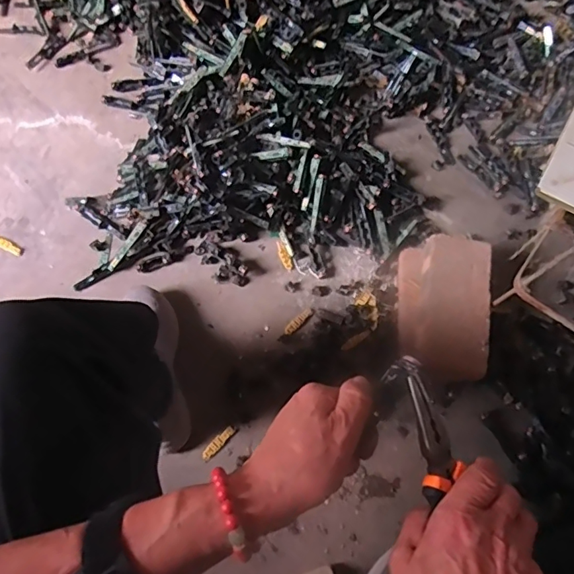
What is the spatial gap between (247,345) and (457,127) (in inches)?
22.84

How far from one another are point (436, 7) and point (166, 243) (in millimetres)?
728

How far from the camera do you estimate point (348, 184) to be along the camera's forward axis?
0.867 metres

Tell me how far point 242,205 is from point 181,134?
171 millimetres

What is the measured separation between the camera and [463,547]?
0.295 meters

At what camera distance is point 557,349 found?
0.803m

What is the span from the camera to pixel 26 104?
0.912 meters

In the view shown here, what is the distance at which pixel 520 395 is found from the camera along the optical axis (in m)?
0.781

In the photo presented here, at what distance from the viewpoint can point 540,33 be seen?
971mm

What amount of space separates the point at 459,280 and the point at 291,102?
44.0 centimetres

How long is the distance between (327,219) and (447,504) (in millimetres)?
591

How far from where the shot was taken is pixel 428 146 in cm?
92.9

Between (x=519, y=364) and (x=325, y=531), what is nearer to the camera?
(x=325, y=531)

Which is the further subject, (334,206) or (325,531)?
(334,206)

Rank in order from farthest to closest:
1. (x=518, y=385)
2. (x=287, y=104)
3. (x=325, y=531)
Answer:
(x=287, y=104) → (x=518, y=385) → (x=325, y=531)

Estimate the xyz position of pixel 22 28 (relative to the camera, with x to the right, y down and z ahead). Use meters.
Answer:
(-0.515, -0.505, 0.955)

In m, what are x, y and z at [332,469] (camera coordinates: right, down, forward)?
(0.027, 0.108, 0.290)

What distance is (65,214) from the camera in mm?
847

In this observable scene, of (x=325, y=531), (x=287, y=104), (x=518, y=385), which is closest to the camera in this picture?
(x=325, y=531)

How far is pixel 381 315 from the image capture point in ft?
2.687

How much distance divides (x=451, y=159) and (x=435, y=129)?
6.7 cm

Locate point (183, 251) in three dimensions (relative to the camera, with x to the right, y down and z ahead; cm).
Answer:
(-17.7, -6.1, 83.9)

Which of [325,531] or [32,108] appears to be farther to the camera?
[32,108]
